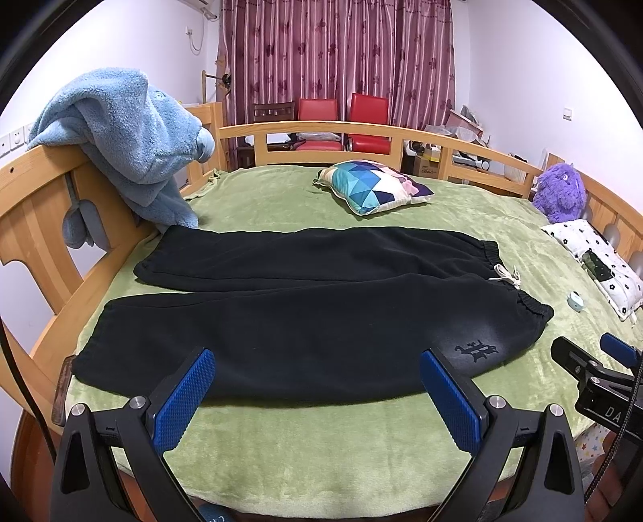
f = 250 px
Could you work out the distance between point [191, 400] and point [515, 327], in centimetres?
Approximately 52.6 cm.
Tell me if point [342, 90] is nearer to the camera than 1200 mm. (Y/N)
N.
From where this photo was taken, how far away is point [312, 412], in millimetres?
The camera is 282 mm from point [312, 412].
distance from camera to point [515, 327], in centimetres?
36.6 cm.
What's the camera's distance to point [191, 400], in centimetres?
Depth: 8.3 cm.
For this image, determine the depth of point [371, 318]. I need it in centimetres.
Roughly 39.5 cm from the viewpoint.
